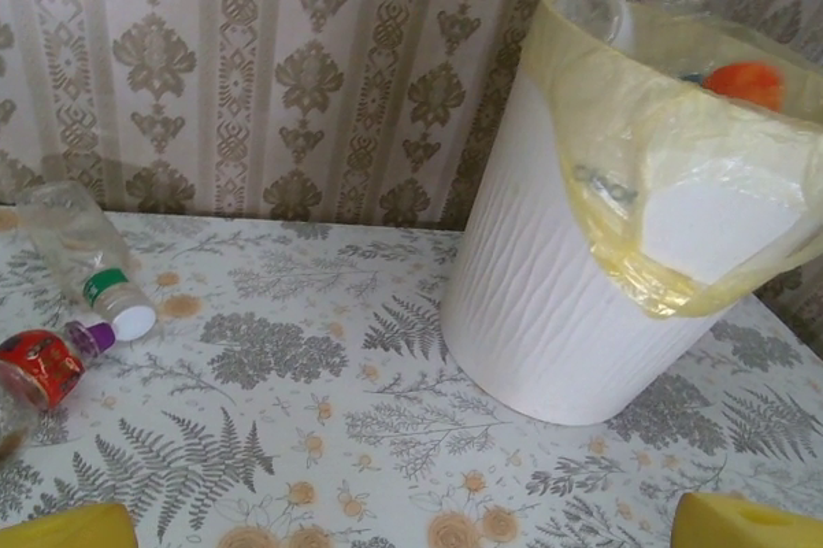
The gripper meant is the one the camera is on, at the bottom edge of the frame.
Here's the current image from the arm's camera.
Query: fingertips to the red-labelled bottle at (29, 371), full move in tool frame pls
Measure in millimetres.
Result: left: 241 millimeters; down: 106 millimeters; forward: 233 millimeters
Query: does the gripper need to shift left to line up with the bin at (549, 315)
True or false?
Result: false
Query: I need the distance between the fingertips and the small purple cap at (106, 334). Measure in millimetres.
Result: 380 millimeters
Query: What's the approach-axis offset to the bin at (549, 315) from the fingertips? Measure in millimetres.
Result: 309 millimeters
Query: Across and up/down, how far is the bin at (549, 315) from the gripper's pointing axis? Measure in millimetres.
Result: right: 122 millimeters; down: 100 millimeters
